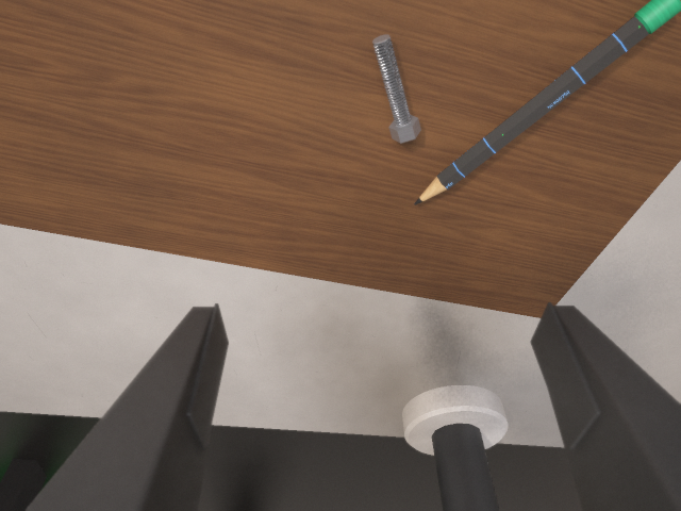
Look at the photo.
The camera sees the pencil at column 557, row 92 at a depth of 20.7 cm.
From the viewpoint of this photo, the bolt at column 395, row 92 is 20.7 cm away.
The camera is separated from point column 250, row 51 by 20.4 cm.
The camera sees point column 368, row 484 at a depth of 244.7 cm.
Of point column 316, row 501 and point column 514, row 106, the lower depth value goes to point column 514, row 106.
